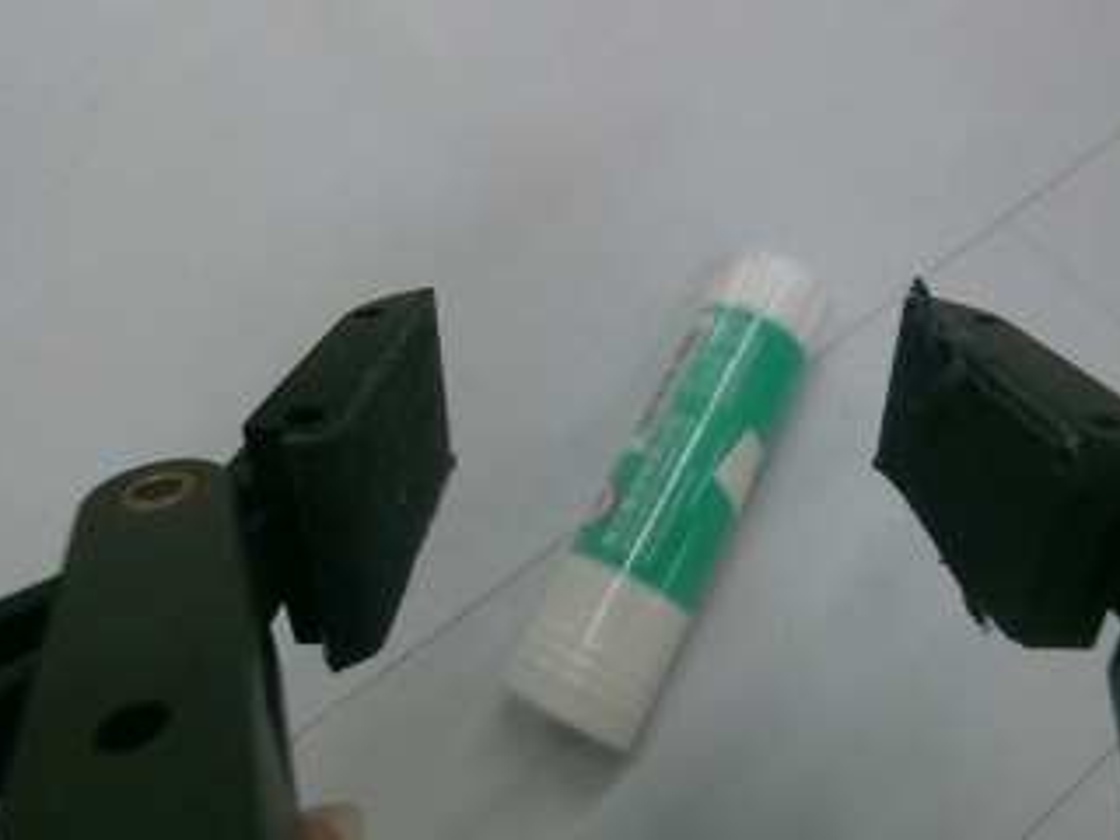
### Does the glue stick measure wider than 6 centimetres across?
no

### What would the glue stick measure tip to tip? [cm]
9.5 centimetres

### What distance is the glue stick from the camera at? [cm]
12.7 centimetres

